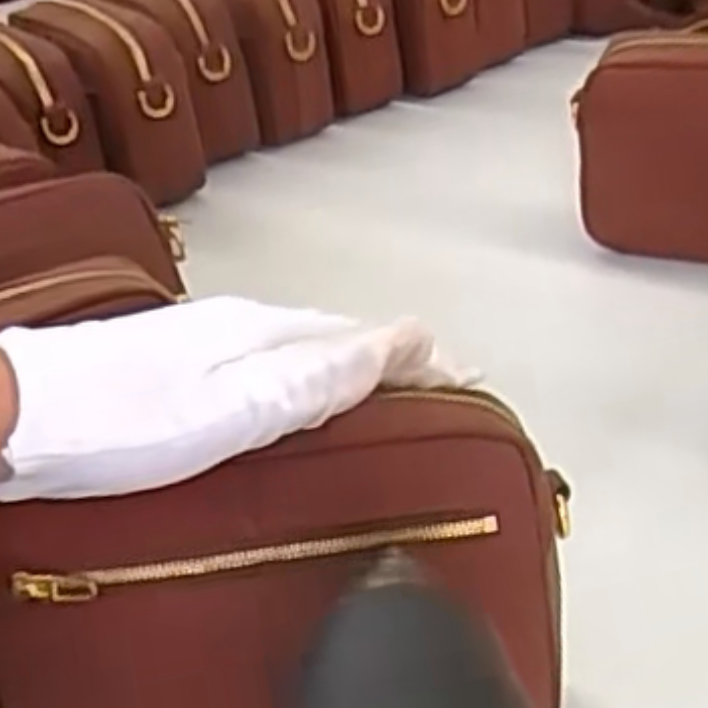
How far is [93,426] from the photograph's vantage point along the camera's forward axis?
345mm

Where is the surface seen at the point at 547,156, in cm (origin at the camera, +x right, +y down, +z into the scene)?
(13.9, -14.1, 84.5)

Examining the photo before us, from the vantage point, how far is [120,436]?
344 mm

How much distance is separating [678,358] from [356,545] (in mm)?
292

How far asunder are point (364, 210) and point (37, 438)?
0.504 metres

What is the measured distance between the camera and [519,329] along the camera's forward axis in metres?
0.648

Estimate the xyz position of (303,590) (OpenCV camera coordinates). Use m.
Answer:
(-0.016, 0.077, 0.383)

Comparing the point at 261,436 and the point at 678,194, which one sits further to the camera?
the point at 678,194

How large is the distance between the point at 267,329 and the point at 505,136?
0.581m

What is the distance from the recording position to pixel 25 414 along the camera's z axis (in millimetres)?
345

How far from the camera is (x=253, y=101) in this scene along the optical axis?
2.934ft

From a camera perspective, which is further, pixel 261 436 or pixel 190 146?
pixel 190 146

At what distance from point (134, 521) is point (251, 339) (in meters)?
0.069

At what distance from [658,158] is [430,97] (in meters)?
0.355

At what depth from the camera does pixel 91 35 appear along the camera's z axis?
82.3 centimetres

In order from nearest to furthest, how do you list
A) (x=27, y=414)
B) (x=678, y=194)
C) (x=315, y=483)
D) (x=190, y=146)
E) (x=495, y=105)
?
1. (x=27, y=414)
2. (x=315, y=483)
3. (x=678, y=194)
4. (x=190, y=146)
5. (x=495, y=105)

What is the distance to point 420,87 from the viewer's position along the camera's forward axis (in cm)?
98.9

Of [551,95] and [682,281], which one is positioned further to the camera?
[551,95]

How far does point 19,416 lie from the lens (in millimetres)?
344

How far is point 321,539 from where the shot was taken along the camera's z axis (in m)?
0.382

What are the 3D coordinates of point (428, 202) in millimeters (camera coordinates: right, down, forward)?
(52, -103, 817)

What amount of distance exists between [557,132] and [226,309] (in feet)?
1.854

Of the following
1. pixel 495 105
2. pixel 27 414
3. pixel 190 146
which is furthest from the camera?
pixel 495 105
